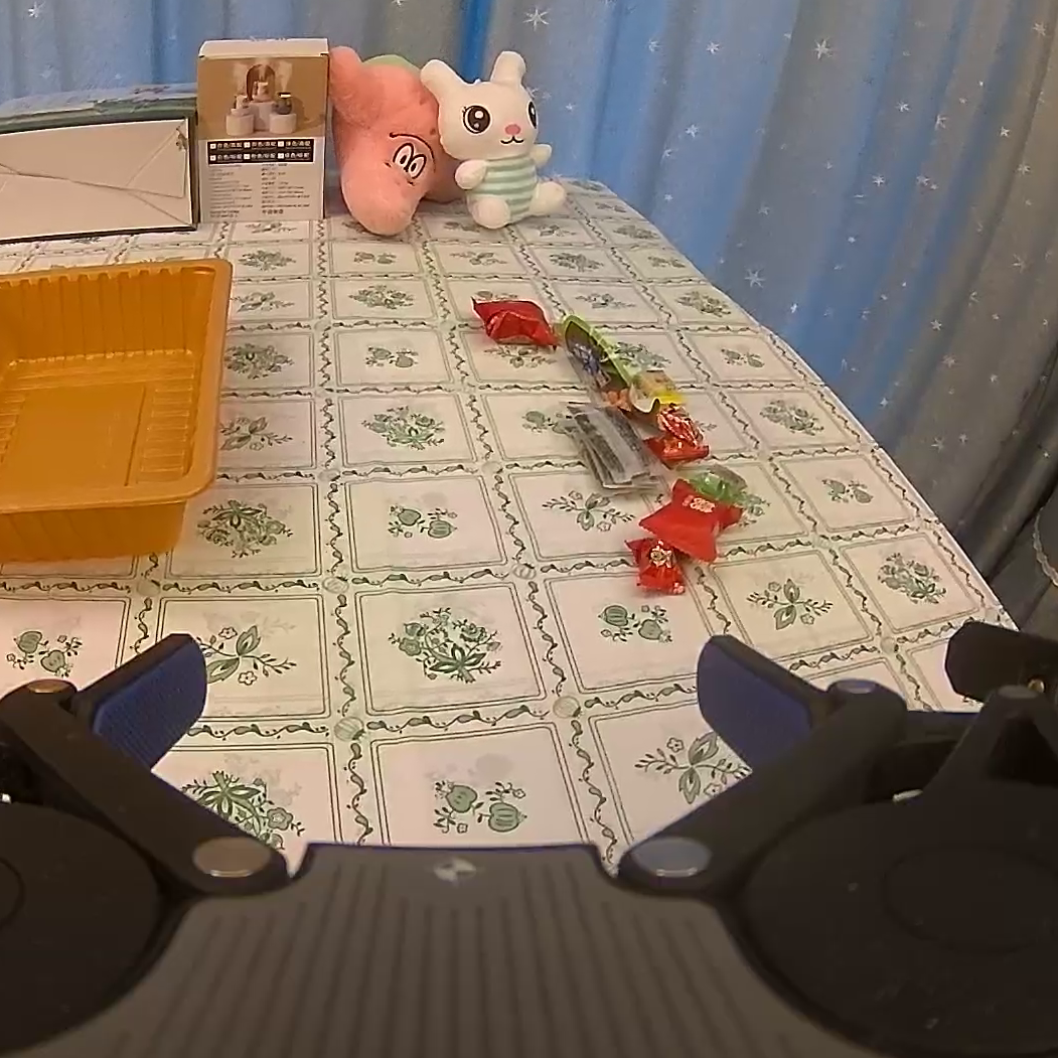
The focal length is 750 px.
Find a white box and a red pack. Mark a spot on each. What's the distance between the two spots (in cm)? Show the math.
White box: at (262, 93), depth ~ 66.6 cm
Red pack: at (508, 320), depth ~ 57.4 cm
Difference across the image ~ 34.5 cm
Depth difference = 66.6 - 57.4 = 9.2 cm
Distance = sqrt(difference across the image**2 + depth difference**2) = sqrt(34.5**2 + 9.2**2) = 35.7 cm
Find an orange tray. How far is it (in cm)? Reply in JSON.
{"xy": [55, 420], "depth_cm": 46.3}
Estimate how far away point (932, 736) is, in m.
0.077
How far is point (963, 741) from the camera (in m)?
0.068
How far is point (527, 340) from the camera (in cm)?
59.5
